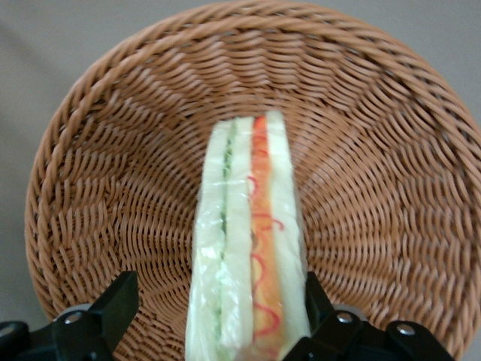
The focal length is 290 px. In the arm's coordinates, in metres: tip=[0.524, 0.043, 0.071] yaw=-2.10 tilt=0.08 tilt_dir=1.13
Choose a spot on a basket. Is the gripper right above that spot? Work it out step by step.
Basket: at (113, 188)
Where the gripper would land: (220, 277)
Error right in the picture ≈ -0.088 m
Error up in the picture ≈ 0.041 m
Picture right, in the arm's axes = (cos(yaw), sin(yaw)) = (cos(-2.10), sin(-2.10)) = (-0.505, -0.863)
Picture up, in the arm's axes = (-sin(yaw), cos(yaw)) = (0.863, -0.505)
Move = error right × picture right + error up × picture up = -0.088 × (-0.505, -0.863) + 0.041 × (0.863, -0.505) = (0.080, 0.055) m
New position = tip + move = (0.524, 0.043) + (0.080, 0.055) = (0.604, 0.098) m
Length of the move = √(0.080² + 0.055²) = 0.097 m
Lined up (within 0.02 m)? 0.097 ≥ 0.02, so no
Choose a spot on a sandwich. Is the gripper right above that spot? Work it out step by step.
Sandwich: at (249, 256)
Where the gripper would land: (220, 277)
Error right in the picture ≈ 0.018 m
Error up in the picture ≈ 0.025 m
Picture right, in the arm's axes = (cos(yaw), sin(yaw)) = (cos(-2.10), sin(-2.10)) = (-0.505, -0.863)
Picture up, in the arm's axes = (-sin(yaw), cos(yaw)) = (0.863, -0.505)
Move = error right × picture right + error up × picture up = 0.018 × (-0.505, -0.863) + 0.025 × (0.863, -0.505) = (0.012, -0.028) m
New position = tip + move = (0.524, 0.043) + (0.012, -0.028) = (0.536, 0.015) m
Length of the move = √(0.012² + (-0.028)²) = 0.030 m
Lined up (within 0.02 m)? 0.030 ≥ 0.02, so no
